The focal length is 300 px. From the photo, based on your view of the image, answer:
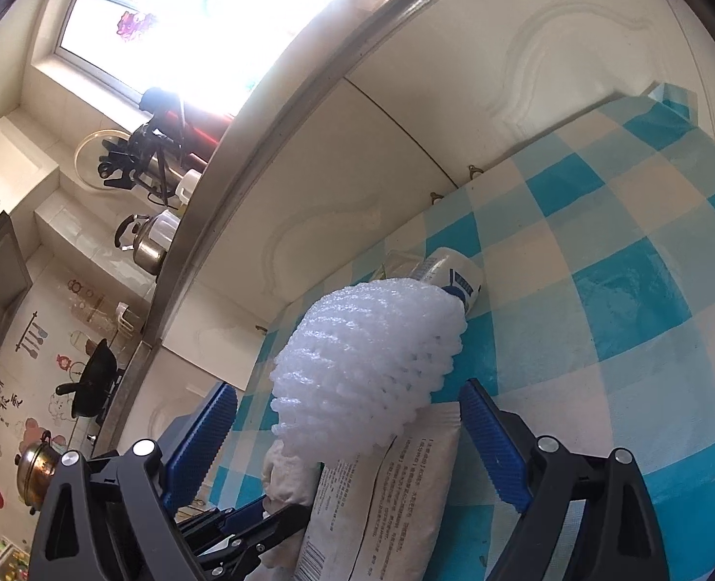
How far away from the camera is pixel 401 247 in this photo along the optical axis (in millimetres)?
311

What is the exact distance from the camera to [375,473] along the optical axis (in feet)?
0.415

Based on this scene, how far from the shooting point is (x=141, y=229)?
77.1 cm

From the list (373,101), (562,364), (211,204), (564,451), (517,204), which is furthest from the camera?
(211,204)

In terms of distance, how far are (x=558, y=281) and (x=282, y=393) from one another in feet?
0.526

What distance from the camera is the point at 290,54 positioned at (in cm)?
19.8

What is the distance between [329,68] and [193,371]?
2.765ft

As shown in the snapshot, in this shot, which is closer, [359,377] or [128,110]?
[359,377]

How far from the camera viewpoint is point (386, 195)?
322mm

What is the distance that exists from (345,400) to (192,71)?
114.5 cm

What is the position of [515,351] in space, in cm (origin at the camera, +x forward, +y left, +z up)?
(14.4, -8.5, -3.2)

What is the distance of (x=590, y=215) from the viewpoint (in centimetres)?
14.5

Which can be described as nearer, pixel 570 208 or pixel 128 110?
pixel 570 208

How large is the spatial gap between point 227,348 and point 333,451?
61.4cm

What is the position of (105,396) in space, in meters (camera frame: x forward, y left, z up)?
(0.691, 0.839, -0.343)

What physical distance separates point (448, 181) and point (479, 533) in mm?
306

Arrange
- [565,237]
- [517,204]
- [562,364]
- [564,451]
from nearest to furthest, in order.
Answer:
1. [564,451]
2. [562,364]
3. [565,237]
4. [517,204]

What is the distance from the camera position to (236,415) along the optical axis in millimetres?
387

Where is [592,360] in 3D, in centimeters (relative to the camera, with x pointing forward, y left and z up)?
(10.5, -10.9, -3.1)

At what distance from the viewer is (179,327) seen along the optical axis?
0.626 metres

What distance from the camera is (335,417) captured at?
0.383 ft

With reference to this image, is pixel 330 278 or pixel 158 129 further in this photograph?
pixel 158 129

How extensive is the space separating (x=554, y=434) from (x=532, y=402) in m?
0.021
